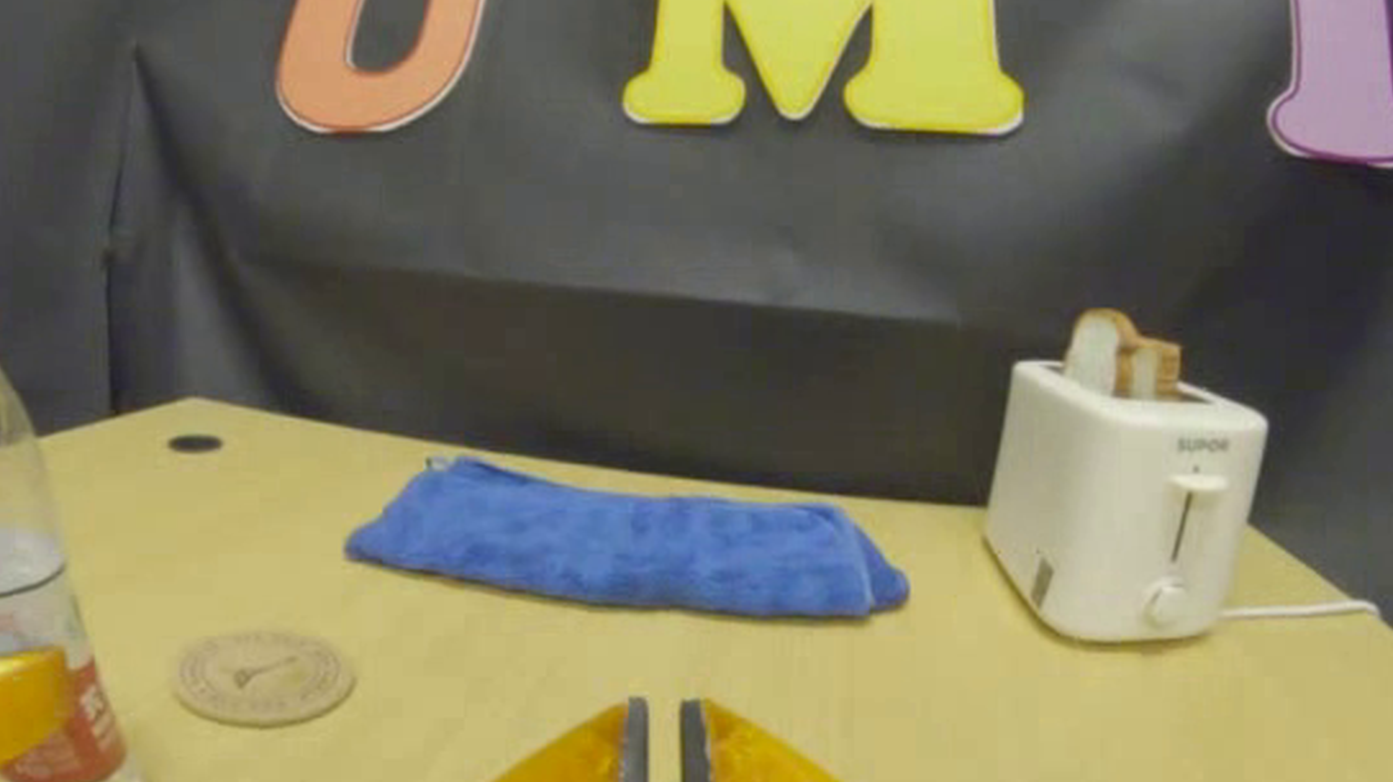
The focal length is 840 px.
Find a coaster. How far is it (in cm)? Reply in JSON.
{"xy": [265, 678], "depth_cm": 35.7}
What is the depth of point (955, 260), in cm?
66.8
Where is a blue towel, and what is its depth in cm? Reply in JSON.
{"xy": [481, 524], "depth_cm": 54.6}
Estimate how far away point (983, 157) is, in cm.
64.1
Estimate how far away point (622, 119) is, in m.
0.780
